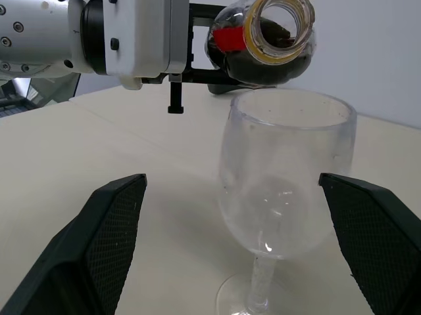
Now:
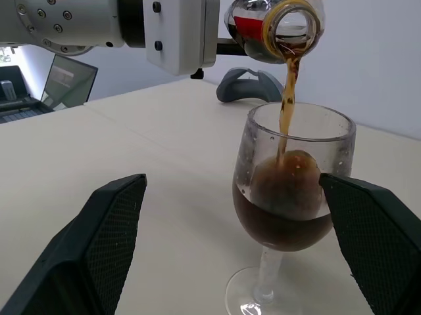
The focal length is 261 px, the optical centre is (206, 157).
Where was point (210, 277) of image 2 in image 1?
[200, 285]
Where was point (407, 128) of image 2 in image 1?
[403, 116]
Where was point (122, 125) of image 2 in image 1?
[109, 122]
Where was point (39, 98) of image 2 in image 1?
[25, 94]
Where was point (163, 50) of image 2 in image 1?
moved
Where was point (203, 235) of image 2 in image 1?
[193, 240]
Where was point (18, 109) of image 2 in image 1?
[3, 107]
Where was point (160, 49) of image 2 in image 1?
moved
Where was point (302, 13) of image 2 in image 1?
moved
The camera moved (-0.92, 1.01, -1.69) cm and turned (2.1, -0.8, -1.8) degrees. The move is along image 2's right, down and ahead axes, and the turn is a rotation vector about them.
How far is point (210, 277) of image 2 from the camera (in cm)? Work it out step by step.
Same point in image 1: (200, 285)
Lens distortion: small
With the camera's turn undone = (200, 285) rotated by (-2.1, 0.8, 1.8) degrees = (199, 297)
Parallax in y = 297 - 277 = 20 px
Pixels from centre = 297 - 157 = 140 px
Depth = (focal length * move down - pixels from centre * move ahead) / parallax = (261 * 1.01 - 140 * (-1.69)) / 20 = (263.61 - (-236.6)) / 20 = 500.21 / 20 = 25.0 cm
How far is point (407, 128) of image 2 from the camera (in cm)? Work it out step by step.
Same point in image 1: (403, 116)
Lens distortion: too large to triangulate
Depth by eye ~ 53.2 cm
